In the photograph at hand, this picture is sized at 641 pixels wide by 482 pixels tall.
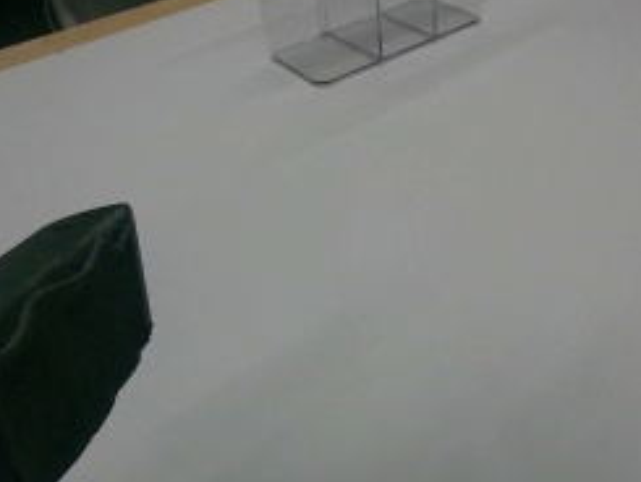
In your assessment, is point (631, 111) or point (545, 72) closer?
point (631, 111)

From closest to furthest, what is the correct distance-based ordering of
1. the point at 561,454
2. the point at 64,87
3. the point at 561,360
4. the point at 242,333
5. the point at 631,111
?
the point at 561,454
the point at 561,360
the point at 242,333
the point at 631,111
the point at 64,87

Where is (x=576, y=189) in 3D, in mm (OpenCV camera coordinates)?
(106, -21, 225)

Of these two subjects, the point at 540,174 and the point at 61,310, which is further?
the point at 540,174

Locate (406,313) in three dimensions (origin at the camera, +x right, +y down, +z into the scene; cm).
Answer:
(2.9, 2.4, 19.0)

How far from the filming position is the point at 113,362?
81 millimetres

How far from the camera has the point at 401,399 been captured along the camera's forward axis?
16.6cm

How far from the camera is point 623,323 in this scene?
0.570 feet

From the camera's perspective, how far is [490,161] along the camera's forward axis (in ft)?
0.811

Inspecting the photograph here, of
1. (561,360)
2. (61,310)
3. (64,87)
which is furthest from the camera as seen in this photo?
(64,87)

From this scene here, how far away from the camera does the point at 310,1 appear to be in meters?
0.290

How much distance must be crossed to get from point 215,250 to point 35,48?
0.284 m

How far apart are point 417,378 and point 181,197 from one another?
0.454ft

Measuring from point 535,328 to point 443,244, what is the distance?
4.9 cm

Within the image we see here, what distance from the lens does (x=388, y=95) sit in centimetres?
30.2

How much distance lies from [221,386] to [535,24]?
29.8 centimetres

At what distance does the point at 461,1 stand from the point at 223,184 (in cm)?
19.3

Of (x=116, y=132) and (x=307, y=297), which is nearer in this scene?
(x=307, y=297)

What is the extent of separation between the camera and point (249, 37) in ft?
1.259

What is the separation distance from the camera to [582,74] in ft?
0.967

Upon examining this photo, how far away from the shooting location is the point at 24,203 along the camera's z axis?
0.268 m

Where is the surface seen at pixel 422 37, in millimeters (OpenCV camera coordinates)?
(62, -122, 338)

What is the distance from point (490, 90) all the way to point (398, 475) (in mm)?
215
